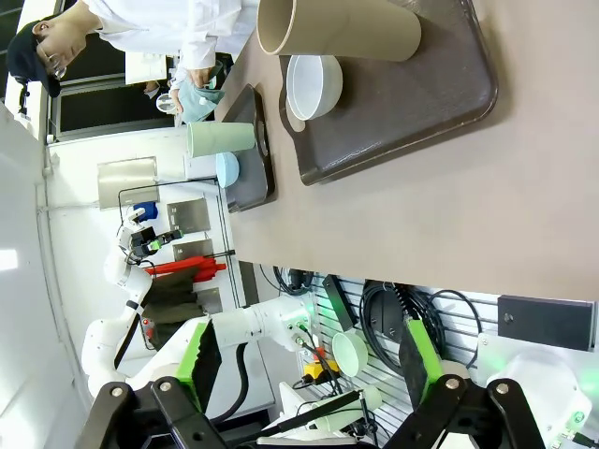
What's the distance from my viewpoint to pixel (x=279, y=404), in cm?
Maybe 421 cm.
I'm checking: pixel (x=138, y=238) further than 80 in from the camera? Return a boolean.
False
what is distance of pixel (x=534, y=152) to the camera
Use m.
That's 0.24 m.
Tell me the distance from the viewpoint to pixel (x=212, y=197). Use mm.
4377 mm.
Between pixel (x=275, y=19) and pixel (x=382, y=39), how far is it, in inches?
approx 4 in
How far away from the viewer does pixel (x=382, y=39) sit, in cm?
Close to 29 cm.
